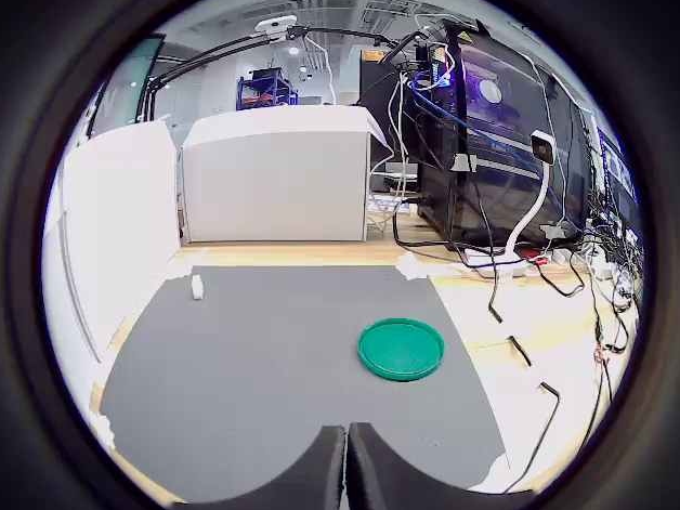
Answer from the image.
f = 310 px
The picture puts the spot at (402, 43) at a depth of 0.384 meters.
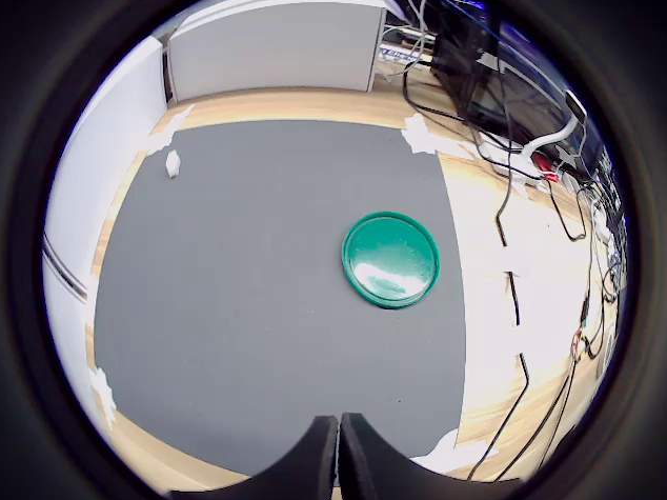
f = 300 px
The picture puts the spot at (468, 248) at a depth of 0.265 meters.
